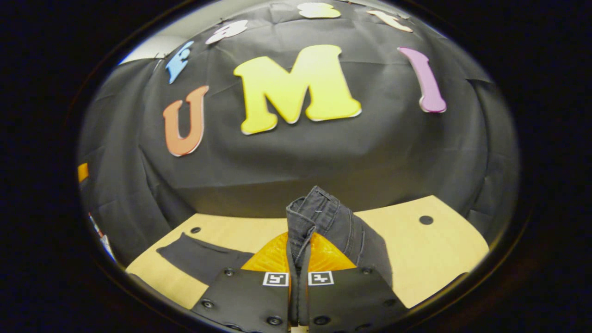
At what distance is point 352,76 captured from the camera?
0.338 m

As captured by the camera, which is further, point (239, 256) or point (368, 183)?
point (368, 183)

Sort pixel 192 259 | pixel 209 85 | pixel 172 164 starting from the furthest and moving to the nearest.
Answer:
pixel 172 164 > pixel 209 85 > pixel 192 259

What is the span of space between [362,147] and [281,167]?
0.245m

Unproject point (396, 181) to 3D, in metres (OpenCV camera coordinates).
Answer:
(0.337, 0.040, 0.423)

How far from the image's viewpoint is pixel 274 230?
47.7 centimetres

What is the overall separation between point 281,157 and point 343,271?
1.269 ft

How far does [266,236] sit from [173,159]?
0.550 meters

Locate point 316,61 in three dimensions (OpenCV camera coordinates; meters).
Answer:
(0.059, -0.385, 0.339)

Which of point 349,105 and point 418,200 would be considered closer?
point 349,105

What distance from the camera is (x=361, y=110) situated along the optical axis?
1.176 ft

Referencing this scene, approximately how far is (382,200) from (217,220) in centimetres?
69.7

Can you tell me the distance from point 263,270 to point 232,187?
0.458m

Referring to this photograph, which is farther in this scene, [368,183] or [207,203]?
[207,203]

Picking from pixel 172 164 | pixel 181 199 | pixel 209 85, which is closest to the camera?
pixel 209 85

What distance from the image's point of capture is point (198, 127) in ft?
1.433

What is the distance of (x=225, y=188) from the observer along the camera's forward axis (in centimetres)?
48.9

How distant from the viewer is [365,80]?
33.4cm

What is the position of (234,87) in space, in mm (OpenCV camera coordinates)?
(-211, -317, 394)

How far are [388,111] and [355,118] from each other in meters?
0.113

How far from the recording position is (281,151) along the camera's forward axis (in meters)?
0.421

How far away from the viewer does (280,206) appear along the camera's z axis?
505 mm

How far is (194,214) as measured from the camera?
650mm
